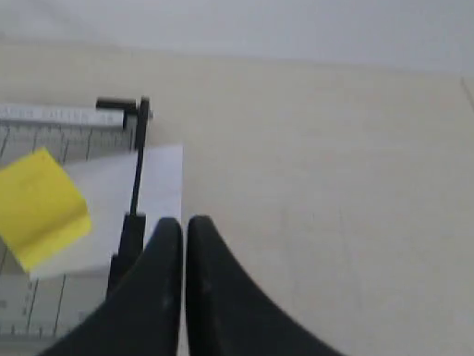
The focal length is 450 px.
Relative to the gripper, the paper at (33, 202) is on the left.
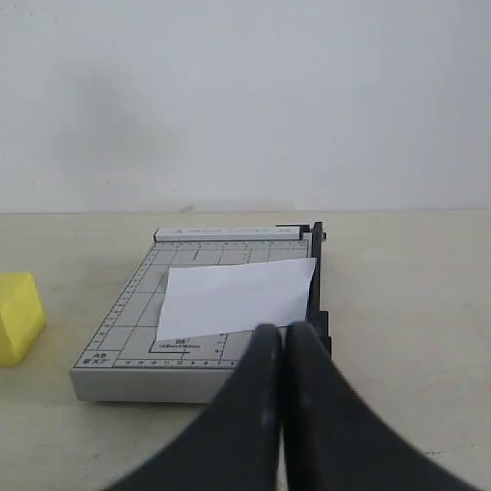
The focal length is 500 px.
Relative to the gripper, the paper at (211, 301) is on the left.
